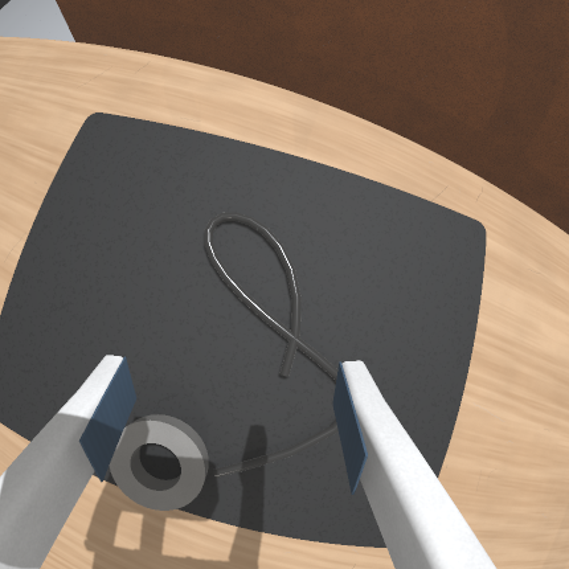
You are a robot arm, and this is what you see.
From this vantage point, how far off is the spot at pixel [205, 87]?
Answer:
Approximately 9.7 inches
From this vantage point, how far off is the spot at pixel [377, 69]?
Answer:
Approximately 20.2 inches
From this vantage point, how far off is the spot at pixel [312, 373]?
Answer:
Approximately 8.5 inches
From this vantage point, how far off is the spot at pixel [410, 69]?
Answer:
Approximately 19.0 inches
